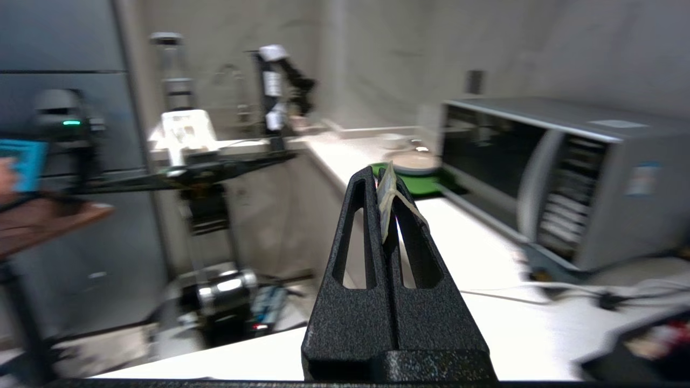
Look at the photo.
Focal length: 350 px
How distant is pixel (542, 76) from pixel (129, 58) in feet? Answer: 4.8 feet
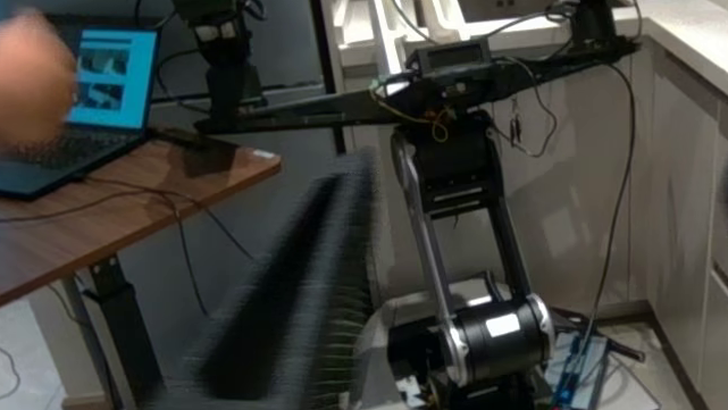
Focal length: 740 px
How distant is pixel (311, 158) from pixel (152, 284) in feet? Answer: 1.6 feet
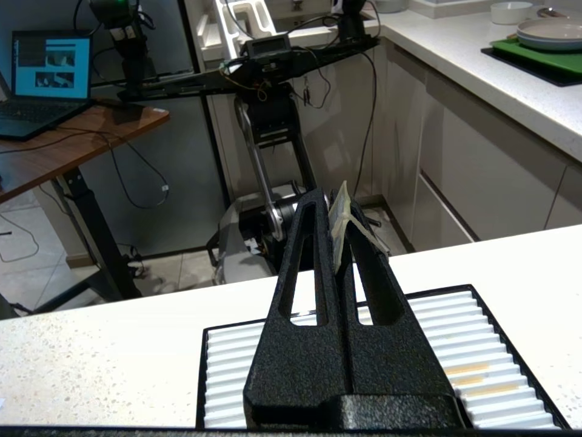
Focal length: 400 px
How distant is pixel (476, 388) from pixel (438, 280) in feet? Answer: 0.8 feet
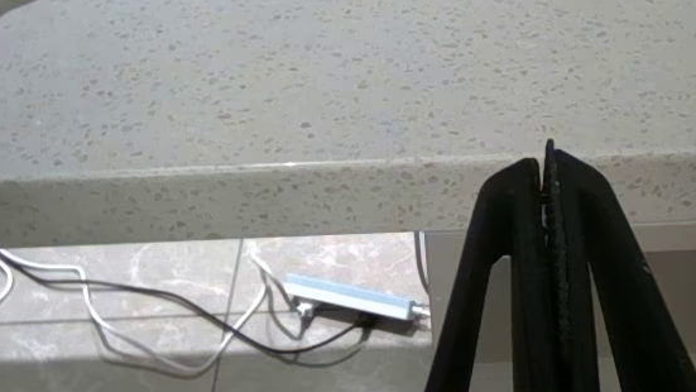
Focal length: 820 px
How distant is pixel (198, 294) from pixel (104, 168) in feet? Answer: 3.8 feet
